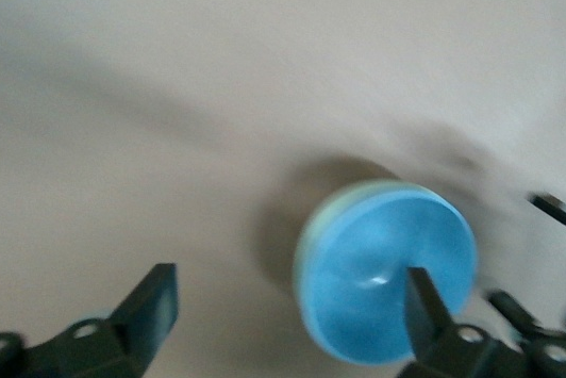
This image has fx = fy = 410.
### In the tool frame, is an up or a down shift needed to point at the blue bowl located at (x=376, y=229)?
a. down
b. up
a.

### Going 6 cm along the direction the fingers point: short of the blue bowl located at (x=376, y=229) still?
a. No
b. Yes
b.

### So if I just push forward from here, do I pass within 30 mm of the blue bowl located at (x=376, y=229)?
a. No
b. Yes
a.

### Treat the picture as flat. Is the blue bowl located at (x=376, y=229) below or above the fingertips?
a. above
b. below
a.

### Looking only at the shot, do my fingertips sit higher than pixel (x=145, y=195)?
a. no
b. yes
a.

